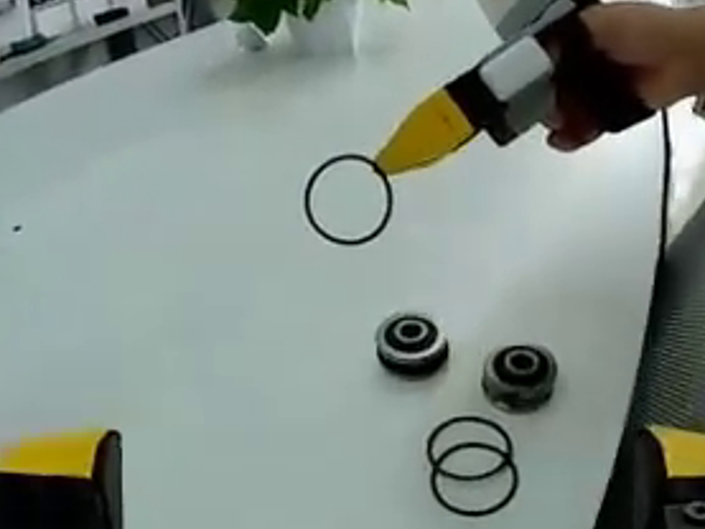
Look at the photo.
What distance is the spot at pixel x=517, y=115 from the camera at in cm?
Around 24.8cm
Tell me the distance from the viewpoint to the spot at pixel x=133, y=235. Give it in cm.
Around 48.1cm
Camera distance of the spot at pixel x=311, y=240 in cm?
Around 44.5cm
Would the spot at pixel x=319, y=423 be farther from the viewpoint than the spot at pixel x=433, y=97? Yes or no?
Yes
how far away is the spot at pixel x=19, y=459 from the camera in this shot
Give it in cm.
Around 9.0cm
What distance is the spot at pixel x=8, y=311 from the camera at in cm?
Around 39.7cm
